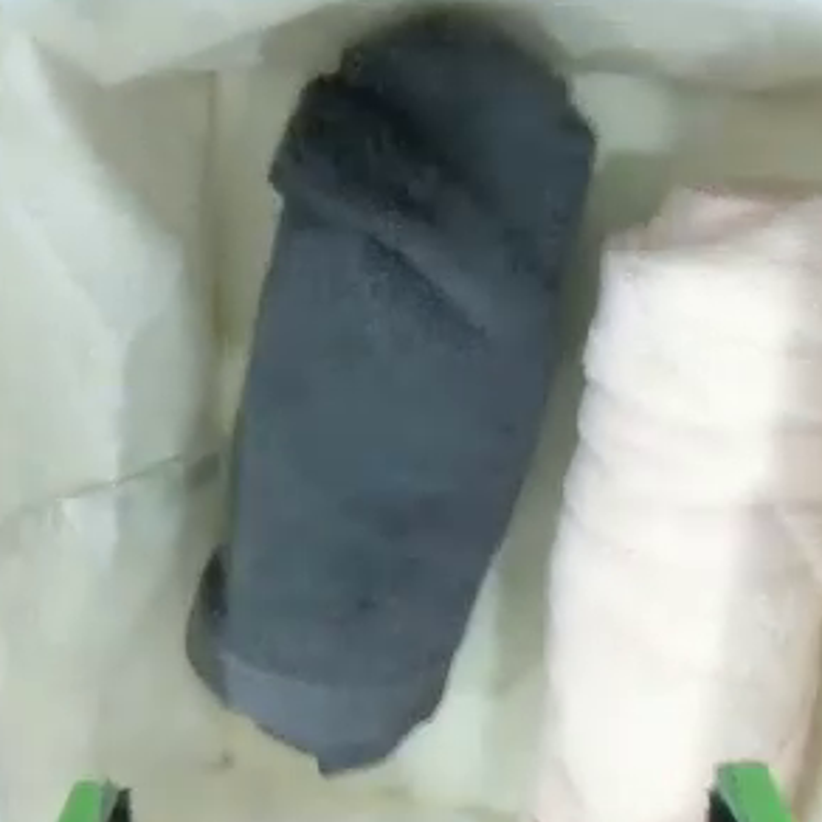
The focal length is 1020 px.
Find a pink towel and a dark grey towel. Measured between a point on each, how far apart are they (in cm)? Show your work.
Pink towel: pixel (699, 555), depth: about 23.9 cm
Dark grey towel: pixel (429, 173), depth: about 22.1 cm
Difference across the image: about 10.8 cm
Depth difference = 23.9 - 22.1 = 1.8 cm
Straight-line distance = sqrt(difference across the image^2 + depth difference^2) = sqrt(10.8^2 + 1.8^2) = 10.9 cm
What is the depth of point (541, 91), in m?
0.223
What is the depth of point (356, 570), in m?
0.264
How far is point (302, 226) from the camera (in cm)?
23.5
